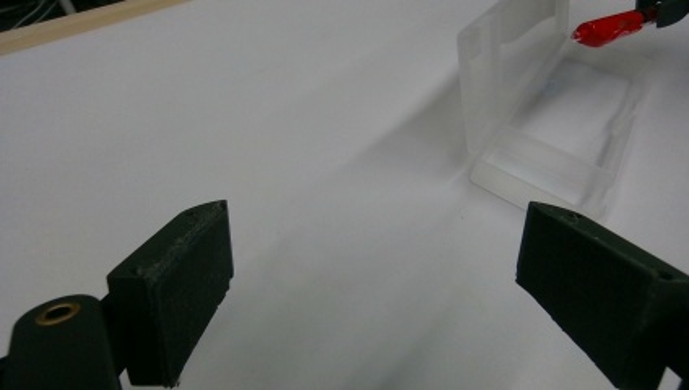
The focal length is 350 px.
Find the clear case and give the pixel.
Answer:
[537,104]

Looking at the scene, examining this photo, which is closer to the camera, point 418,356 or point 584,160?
point 418,356

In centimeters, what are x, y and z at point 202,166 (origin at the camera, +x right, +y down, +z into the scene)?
(-9.0, -1.8, 22.3)

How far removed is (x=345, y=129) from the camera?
0.251m

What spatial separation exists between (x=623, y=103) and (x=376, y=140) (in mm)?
216

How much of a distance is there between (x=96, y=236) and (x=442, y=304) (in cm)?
18.5

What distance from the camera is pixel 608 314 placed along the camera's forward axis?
0.072m

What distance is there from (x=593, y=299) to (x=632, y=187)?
0.205m

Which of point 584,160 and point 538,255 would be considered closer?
point 538,255

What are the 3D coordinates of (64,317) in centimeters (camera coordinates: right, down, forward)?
(-4.7, 2.0, 5.8)

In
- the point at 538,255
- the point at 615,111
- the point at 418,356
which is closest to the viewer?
the point at 538,255

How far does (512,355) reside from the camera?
0.521 feet

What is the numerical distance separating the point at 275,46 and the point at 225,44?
0.149ft

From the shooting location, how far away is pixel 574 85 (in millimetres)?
302

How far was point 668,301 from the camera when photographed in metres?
0.064

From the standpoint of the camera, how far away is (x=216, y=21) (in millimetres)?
343

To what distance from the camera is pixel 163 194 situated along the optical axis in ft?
0.680

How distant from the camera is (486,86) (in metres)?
0.210
